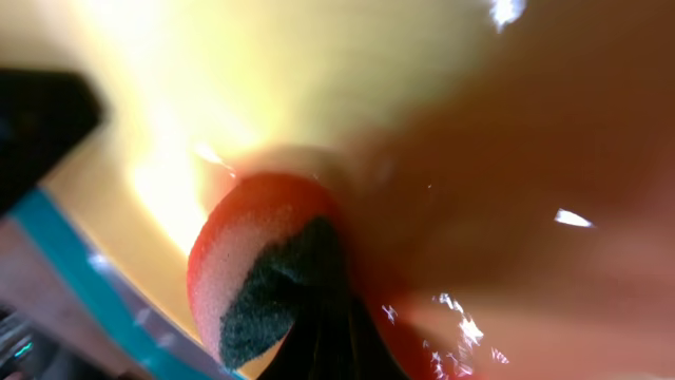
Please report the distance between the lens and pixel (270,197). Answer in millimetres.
93 millimetres
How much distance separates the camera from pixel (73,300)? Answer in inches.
11.5 inches
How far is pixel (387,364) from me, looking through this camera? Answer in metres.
0.059 metres
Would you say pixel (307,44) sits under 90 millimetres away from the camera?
yes
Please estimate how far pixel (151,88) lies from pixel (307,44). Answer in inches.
1.9 inches
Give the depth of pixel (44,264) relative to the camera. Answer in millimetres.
264 millimetres
